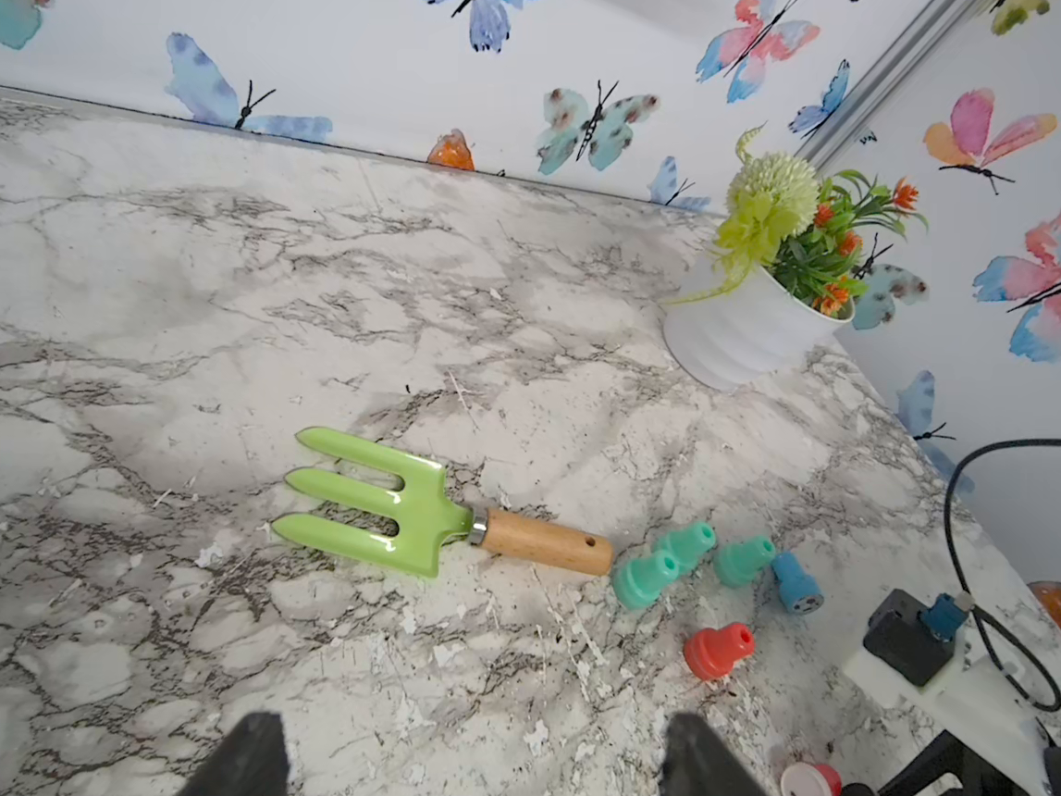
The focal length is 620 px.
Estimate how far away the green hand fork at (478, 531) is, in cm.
35.2
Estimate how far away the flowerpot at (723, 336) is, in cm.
50.6
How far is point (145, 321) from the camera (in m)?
0.344
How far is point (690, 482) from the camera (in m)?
0.483
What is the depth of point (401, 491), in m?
0.355
